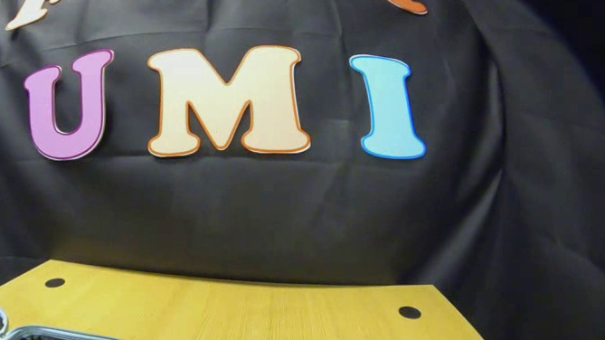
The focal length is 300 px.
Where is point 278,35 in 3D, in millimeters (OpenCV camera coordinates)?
(-27, -385, 661)

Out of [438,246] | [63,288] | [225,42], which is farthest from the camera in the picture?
[438,246]

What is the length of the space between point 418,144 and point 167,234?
0.674 meters

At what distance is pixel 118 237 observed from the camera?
55.8 centimetres

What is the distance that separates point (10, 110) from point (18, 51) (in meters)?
0.238

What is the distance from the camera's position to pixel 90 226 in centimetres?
53.8

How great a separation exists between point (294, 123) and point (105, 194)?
475 millimetres

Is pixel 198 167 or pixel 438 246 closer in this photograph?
pixel 198 167

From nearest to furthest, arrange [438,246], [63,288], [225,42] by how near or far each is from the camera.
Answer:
[63,288] → [225,42] → [438,246]

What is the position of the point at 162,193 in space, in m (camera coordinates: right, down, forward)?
(-0.308, 0.051, 0.584)

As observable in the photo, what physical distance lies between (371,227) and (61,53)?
0.956m

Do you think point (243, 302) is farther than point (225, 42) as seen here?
No

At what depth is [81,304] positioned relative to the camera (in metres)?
0.392

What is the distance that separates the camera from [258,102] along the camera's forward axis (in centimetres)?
63.6

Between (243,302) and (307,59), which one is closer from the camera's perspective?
(243,302)

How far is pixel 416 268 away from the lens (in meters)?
0.726

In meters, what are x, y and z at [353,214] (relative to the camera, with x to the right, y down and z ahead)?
(0.123, 0.113, 0.679)

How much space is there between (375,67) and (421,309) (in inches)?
26.19

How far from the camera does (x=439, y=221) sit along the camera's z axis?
73.5 cm

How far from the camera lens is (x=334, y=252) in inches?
26.43

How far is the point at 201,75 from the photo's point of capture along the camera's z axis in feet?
1.998

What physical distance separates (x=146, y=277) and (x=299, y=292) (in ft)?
1.242

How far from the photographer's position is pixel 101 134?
541mm
